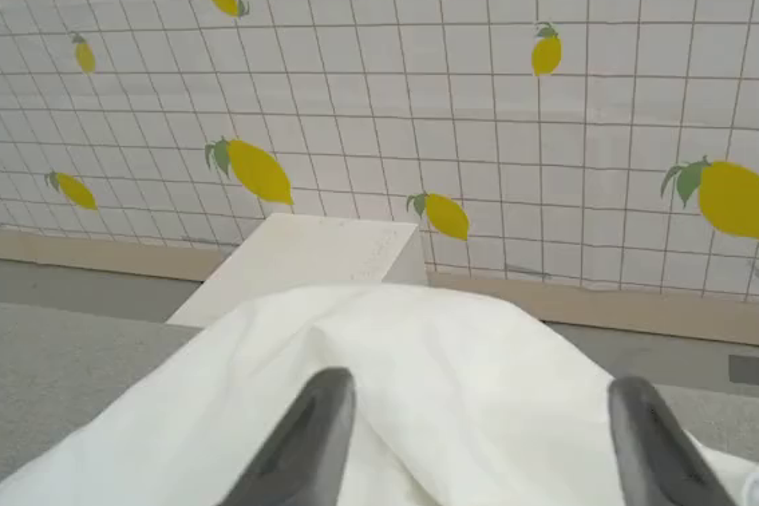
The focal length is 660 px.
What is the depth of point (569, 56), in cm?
65.6
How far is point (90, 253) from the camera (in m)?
1.083
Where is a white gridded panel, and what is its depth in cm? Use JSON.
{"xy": [402, 52], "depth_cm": 70.6}
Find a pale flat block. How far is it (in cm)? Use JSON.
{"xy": [311, 260], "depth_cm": 81.2}
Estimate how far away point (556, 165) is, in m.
0.735
